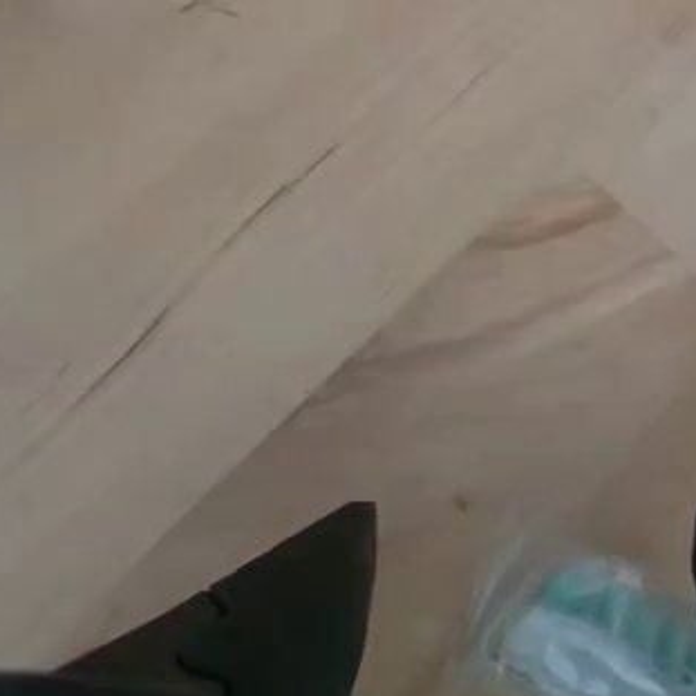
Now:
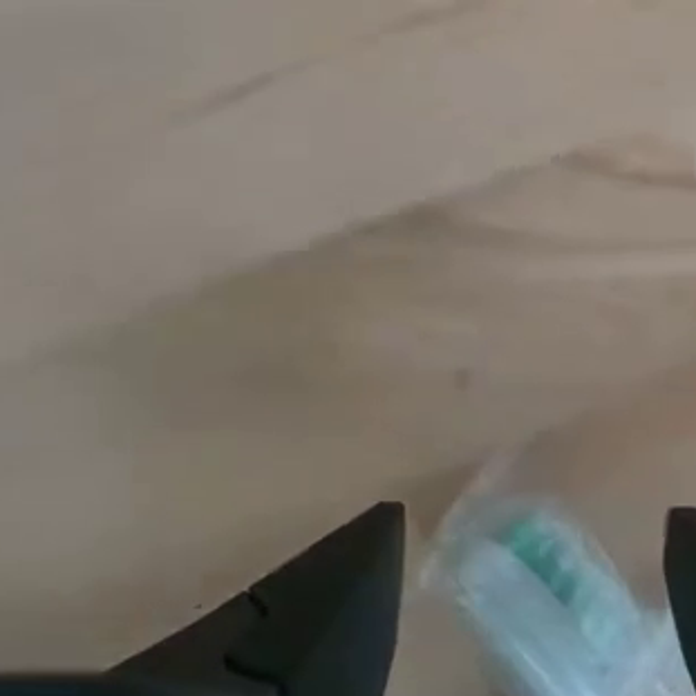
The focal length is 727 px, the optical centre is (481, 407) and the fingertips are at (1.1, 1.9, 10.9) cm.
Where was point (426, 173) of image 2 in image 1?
[351, 318]
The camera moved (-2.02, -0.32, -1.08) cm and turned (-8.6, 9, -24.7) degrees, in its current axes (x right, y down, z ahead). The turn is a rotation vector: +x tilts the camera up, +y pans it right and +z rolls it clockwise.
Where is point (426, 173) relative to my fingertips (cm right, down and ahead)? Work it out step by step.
Same point in image 1: (351, 318)
Lens distortion: small
Without the rotation = (351, 318) rotated by (8.6, -9, 24.7) degrees = (303, 126)
Parallax in x = 303 − 426 = -123 px
Pixels from centre = 303 − 481 = -178 px
Depth = (focal length × move right − pixels from centre × move ahead) / parallax = (727 × (-2.02) − (-178) × (-1.08)) / (-123) = (-1468.54 − 192.24) / (-123) = -1660.78 / (-123) = 13.5 cm
Right of the camera = (x − centre x) × depth / focal length = (426 − 481) × 13.5 / 727 = -1.0 cm
Down from the camera = (y − centre y) × depth / focal length = (173 − 407) × 13.5 / 727 = -4.3 cm
Offset = (right, down, depth) − fingertips = (-1.0, -4.3, 13.5) − (1.1, 1.9, 10.9) = (-2.1, -6.2, 2.6) cm
If I closed now, would that point be between the fingertips? no
